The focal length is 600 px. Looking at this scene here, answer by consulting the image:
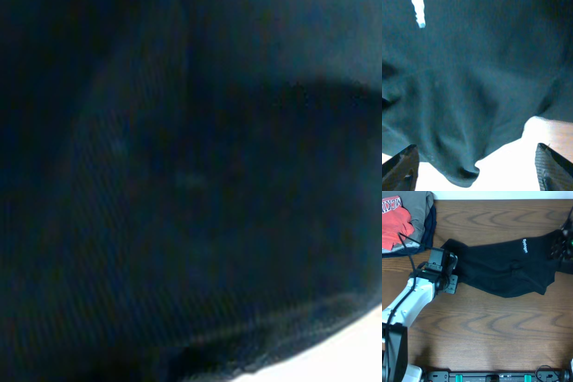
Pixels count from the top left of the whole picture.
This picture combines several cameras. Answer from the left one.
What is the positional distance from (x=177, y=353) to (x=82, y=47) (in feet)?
0.232

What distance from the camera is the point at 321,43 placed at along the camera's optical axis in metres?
0.139

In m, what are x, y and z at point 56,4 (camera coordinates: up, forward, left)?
(0.042, 0.134, 0.031)

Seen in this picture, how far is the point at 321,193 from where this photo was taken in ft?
0.438

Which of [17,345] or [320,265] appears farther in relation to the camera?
[320,265]

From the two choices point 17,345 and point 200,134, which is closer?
point 17,345

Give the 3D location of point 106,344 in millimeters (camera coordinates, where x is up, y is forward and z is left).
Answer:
(-26, 103, 15)

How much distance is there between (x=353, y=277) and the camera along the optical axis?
12.9 centimetres

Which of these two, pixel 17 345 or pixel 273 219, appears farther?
pixel 273 219

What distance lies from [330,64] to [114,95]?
0.162ft

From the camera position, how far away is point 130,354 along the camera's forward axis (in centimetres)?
10.2

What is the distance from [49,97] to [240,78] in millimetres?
44

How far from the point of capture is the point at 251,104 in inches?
5.52

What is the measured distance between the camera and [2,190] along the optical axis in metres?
0.120

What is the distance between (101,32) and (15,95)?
0.024 m

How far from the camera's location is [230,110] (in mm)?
140

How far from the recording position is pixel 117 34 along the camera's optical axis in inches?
5.29
